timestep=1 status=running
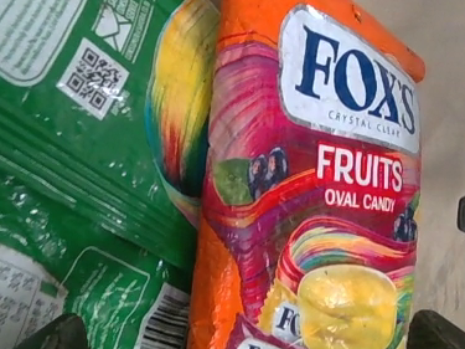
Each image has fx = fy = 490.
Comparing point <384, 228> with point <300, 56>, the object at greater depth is point <384, 228>.
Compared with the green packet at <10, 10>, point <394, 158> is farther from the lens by 8.5 cm.
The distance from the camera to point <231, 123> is 11.6 cm.
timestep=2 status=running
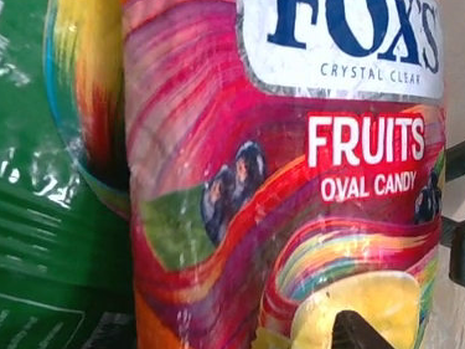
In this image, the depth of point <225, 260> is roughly 8.1 cm.
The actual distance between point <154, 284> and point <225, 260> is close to 1.4 cm.
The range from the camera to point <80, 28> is 6.8 cm.
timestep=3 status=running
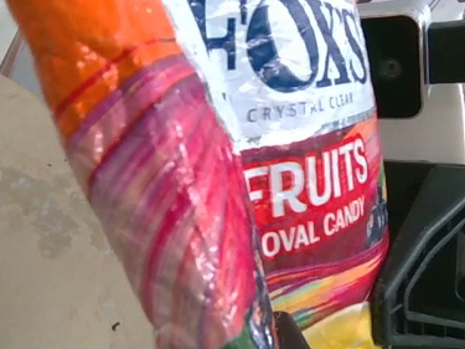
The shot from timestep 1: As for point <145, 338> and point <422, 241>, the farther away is point <422, 241>.
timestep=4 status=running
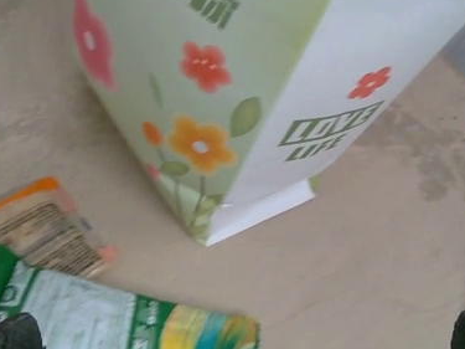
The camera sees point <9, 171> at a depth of 33.2 cm.
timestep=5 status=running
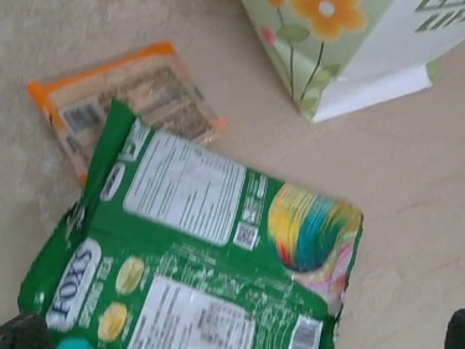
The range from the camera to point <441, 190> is 34.1 cm.
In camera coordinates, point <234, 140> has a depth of 31.6 cm.
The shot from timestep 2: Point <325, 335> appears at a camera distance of 10.6 cm.
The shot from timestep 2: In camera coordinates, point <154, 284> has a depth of 7.3 cm.
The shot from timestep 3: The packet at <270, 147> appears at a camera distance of 9.4 cm.
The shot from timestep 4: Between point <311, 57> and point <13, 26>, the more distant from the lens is point <13, 26>.
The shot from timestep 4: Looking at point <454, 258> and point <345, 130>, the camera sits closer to point <345, 130>.
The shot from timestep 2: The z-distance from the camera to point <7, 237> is 6.5 cm.
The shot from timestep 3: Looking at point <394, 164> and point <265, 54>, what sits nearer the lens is point <265, 54>.
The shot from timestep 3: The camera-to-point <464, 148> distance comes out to 19.9 cm.
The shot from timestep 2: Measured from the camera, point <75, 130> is 7.0 cm away.
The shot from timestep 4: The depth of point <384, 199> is 43.2 cm.
